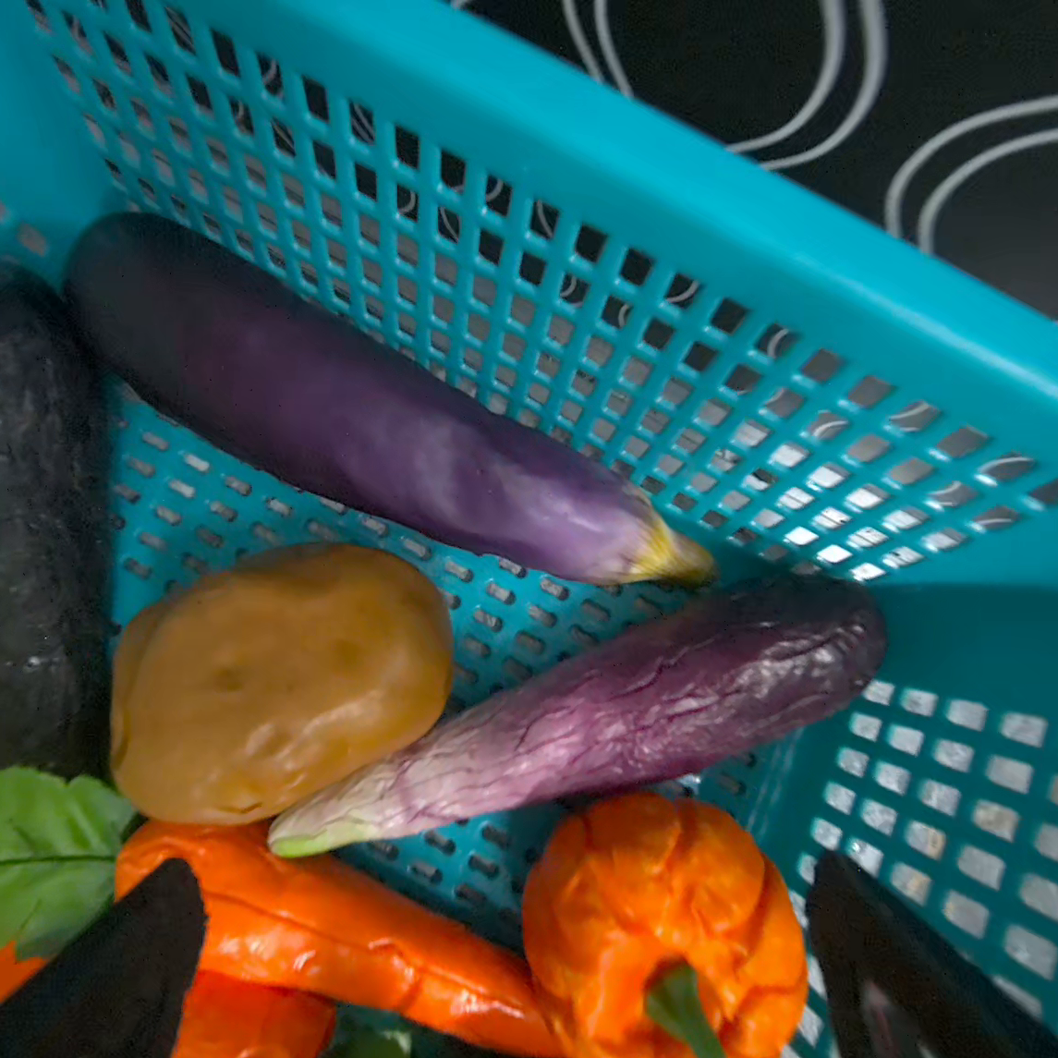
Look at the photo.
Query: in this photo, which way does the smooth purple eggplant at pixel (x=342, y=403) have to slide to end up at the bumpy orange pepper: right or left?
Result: right
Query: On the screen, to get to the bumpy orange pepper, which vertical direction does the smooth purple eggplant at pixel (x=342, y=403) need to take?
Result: down
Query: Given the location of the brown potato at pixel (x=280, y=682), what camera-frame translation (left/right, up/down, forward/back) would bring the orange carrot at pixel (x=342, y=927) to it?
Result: left 0.9 centimeters, up 6.4 centimeters and back 1.9 centimeters
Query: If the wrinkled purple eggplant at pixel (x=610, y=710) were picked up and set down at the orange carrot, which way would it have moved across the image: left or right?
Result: left
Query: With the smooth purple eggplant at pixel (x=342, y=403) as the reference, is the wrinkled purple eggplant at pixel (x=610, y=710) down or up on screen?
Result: down
